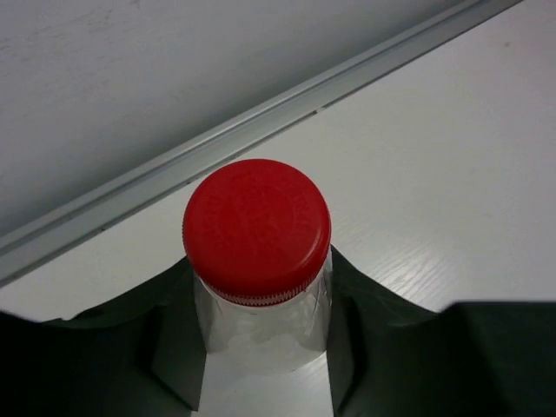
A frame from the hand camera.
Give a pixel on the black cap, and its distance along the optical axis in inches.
No black cap in view, so I can't say.
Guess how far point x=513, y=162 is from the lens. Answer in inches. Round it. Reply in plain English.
The camera is 13in from point x=513, y=162.
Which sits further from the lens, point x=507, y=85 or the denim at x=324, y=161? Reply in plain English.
I can't spot any denim.
